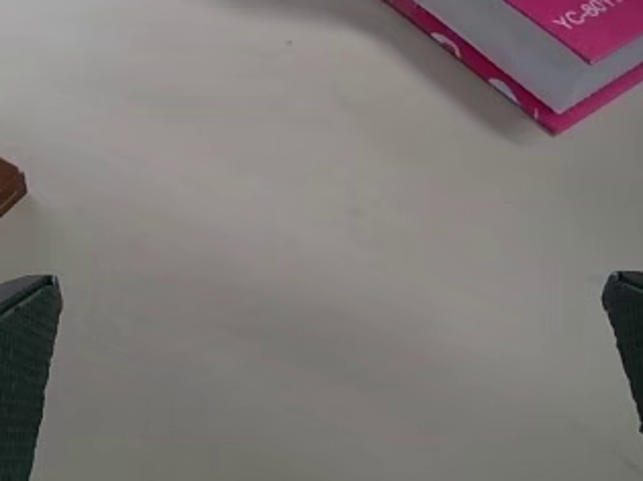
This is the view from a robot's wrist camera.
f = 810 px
Input: The point at [562, 155] farther than the point at [7, 412] by (cm)?
Output: About 15.7 cm
Input: Estimate depth: the point at [43, 333]. [cm]
Output: About 9.6 cm
Input: Tell me the distance from the viewpoint to the point at [172, 47]. [cm]
Output: About 23.9 cm
Input: Say the depth of the point at [19, 215]. [cm]
Output: About 19.3 cm
